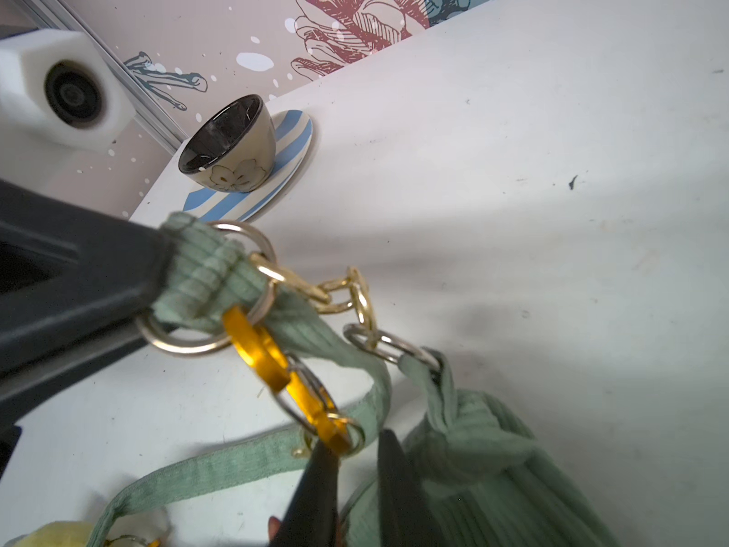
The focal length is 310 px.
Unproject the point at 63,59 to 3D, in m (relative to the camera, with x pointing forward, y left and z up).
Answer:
(0.105, 0.107, 0.071)

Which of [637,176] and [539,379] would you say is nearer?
[539,379]

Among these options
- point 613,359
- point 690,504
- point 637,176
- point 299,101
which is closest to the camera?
point 690,504

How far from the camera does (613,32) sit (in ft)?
0.78

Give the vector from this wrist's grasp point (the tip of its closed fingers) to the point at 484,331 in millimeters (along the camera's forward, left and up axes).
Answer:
(70, -66, 21)

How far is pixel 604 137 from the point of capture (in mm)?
194

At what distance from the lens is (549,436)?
0.434 ft

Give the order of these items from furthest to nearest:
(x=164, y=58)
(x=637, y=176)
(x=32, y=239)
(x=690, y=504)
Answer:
(x=164, y=58) > (x=637, y=176) > (x=690, y=504) > (x=32, y=239)

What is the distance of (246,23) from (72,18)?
305 mm

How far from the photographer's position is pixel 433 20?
0.41 metres

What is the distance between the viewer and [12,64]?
9.5 cm

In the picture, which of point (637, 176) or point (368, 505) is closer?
point (368, 505)

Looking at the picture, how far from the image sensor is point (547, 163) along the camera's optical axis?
0.20 meters

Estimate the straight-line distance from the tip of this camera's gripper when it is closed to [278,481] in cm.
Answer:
10.8

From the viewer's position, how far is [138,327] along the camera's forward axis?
61 mm

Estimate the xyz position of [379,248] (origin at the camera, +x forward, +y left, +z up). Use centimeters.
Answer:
(22.8, -1.1, 1.7)

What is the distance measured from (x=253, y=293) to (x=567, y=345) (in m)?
0.14

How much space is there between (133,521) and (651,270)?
316mm

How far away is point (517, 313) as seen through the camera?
0.16 meters

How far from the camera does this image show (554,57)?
25.2 cm

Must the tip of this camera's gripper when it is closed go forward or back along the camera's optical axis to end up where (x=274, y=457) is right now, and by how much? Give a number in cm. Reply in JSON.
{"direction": "forward", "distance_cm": 7.9}

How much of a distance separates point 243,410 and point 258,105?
0.28m

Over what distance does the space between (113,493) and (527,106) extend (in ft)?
1.34

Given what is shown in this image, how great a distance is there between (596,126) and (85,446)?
45.9cm

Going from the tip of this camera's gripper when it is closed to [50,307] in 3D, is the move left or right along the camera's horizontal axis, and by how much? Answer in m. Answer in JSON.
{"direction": "left", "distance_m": 0.054}

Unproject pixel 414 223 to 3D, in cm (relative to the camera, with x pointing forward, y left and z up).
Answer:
(22.6, -3.7, 3.4)

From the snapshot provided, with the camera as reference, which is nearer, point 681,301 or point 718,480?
point 718,480
